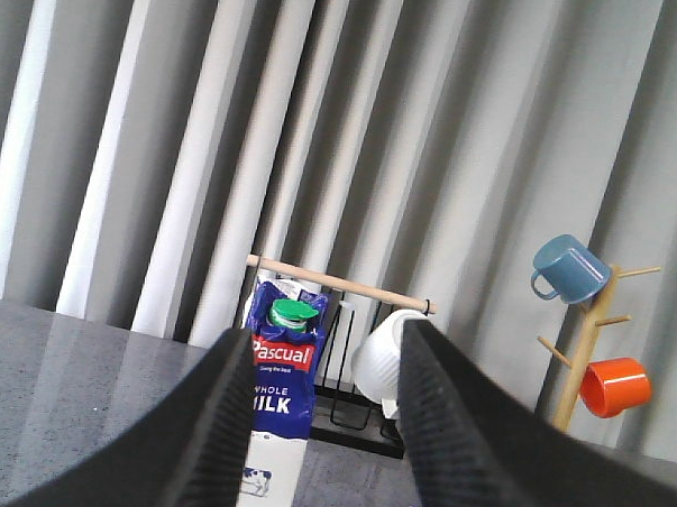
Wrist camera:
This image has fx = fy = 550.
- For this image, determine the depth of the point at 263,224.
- 82.7 centimetres
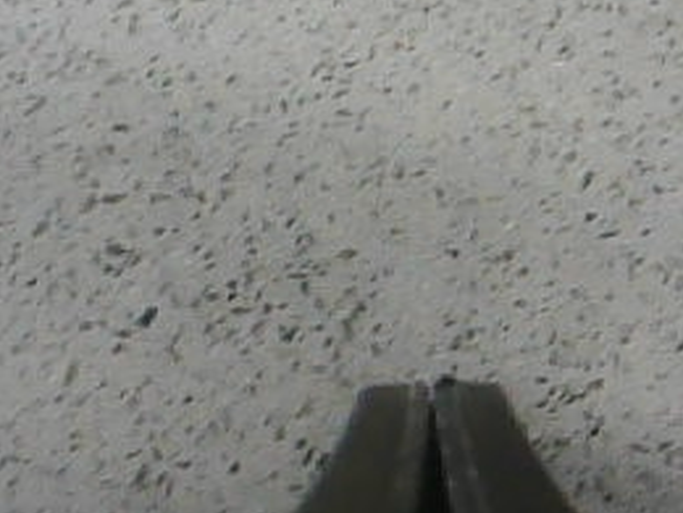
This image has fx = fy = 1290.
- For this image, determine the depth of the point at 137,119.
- 24.5 centimetres
